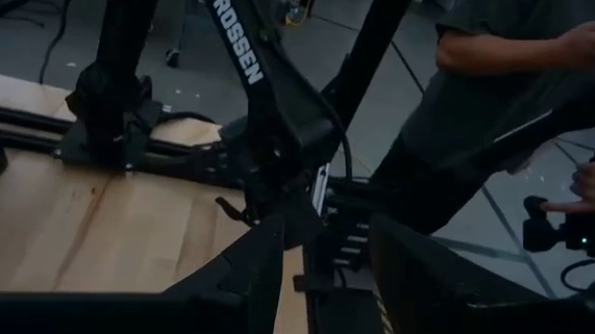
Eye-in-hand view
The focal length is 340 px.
How far is the surface at 302,123 from me, looking through this camera? Measure in centimeters. Tell me briefly.

The depth is 31.0 centimeters.

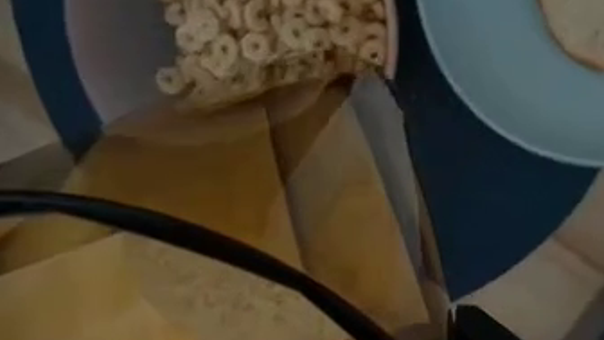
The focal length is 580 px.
How far is the surface at 461,241 from me, looking through this camera? Measure in centimeters. Tell me briefly.

The depth is 34.2 centimeters.

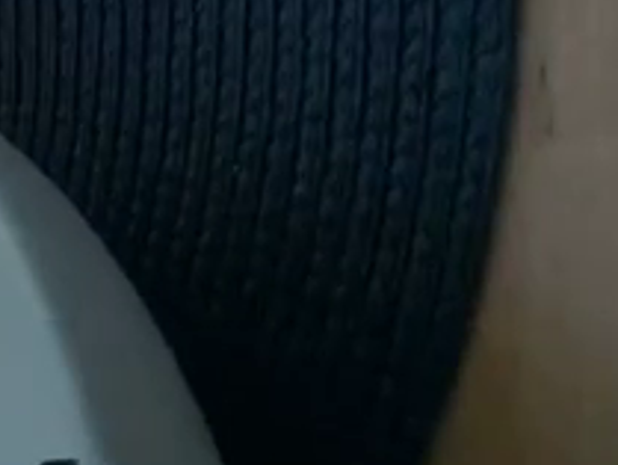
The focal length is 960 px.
How far is the surface at 155,191 from me, looking through this camera? Measure in centimeters. Tell me briefly.

The depth is 15.9 centimeters.

